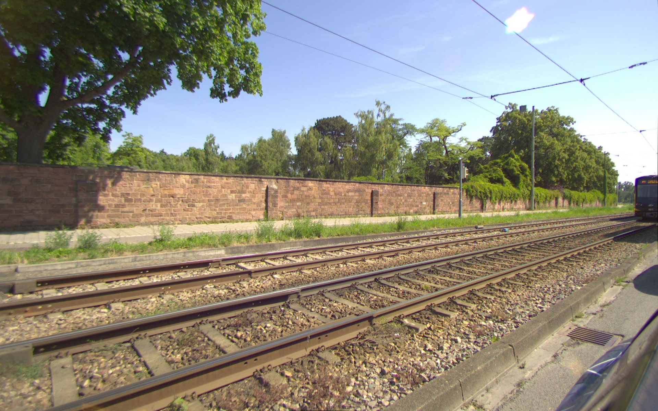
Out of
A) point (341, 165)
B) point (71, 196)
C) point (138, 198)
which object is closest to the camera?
point (71, 196)

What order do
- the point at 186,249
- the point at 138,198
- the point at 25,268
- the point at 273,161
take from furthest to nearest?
the point at 273,161, the point at 138,198, the point at 186,249, the point at 25,268

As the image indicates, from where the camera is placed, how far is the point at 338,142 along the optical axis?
6378cm

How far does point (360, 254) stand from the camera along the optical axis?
827 centimetres

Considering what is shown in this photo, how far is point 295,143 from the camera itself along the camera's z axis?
54.7 meters

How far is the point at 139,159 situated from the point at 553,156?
221 feet

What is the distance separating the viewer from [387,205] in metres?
21.6

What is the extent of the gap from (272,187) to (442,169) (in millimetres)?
43598

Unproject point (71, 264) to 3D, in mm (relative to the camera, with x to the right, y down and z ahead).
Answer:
(-4799, 1151, 6452)

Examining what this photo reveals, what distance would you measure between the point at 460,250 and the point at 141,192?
11131 mm

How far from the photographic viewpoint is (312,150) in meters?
54.8

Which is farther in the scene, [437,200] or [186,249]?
[437,200]

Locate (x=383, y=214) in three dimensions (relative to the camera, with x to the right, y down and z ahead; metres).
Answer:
(3.68, 0.81, 21.38)

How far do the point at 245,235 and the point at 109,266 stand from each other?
3.48 metres

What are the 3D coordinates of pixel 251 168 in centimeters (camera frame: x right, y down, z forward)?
(-1503, -658, 7005)

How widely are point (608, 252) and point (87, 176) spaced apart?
16355mm

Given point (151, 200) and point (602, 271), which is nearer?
point (602, 271)

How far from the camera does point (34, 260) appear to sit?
6375 millimetres

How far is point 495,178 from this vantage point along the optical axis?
3434 centimetres

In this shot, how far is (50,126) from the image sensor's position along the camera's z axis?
44.0 ft

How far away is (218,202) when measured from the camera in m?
14.5

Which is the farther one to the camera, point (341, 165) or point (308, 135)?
point (308, 135)

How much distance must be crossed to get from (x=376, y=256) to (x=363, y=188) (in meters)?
11.8
